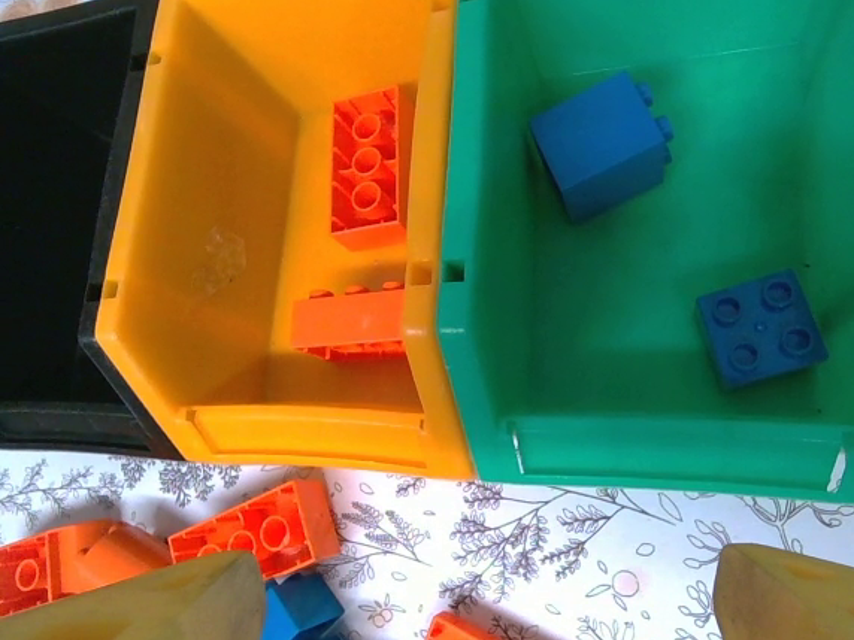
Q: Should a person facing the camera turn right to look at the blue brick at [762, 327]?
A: no
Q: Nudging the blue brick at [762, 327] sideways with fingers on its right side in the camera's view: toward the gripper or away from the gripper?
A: toward the gripper
